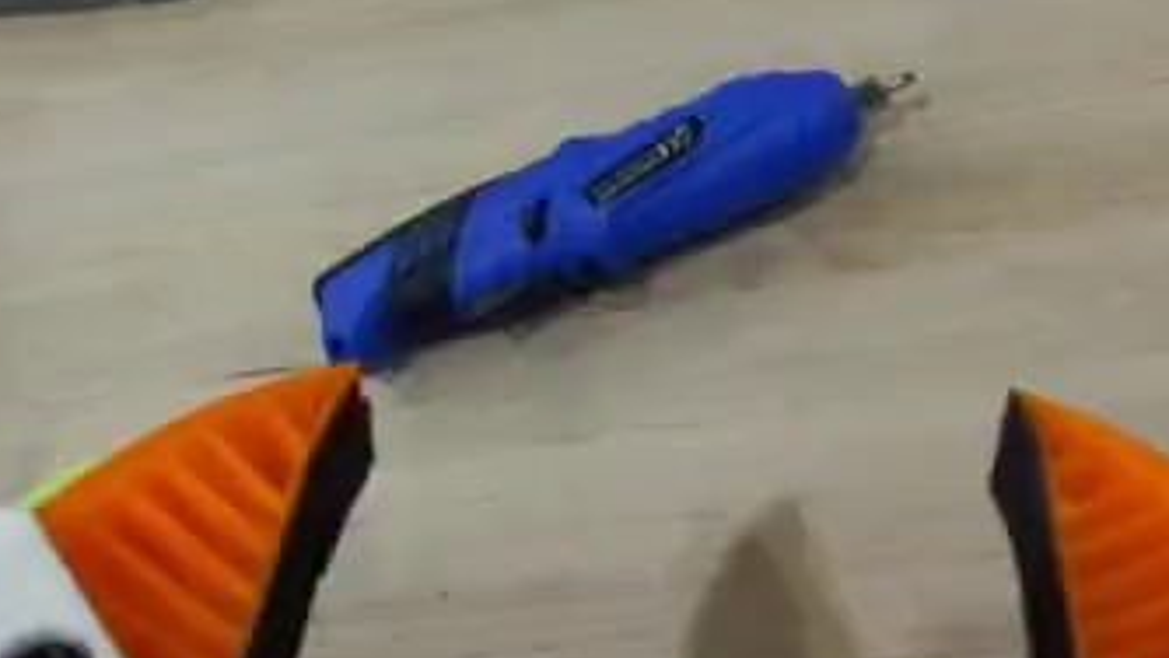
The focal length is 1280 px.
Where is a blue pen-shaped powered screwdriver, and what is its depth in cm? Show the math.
Location: (635, 190)
Endpoints: (324, 317), (912, 82)
Apparent size = √((912 - 324)² + (317 - 82)²) = 633 px
Real size ≈ 23.0 cm
Distance from the camera = focal length · real size / apparent size = 1280 · 23.0 / 633 = 46.5 cm
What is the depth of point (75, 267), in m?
0.528
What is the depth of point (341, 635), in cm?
45.3
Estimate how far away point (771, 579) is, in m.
0.426
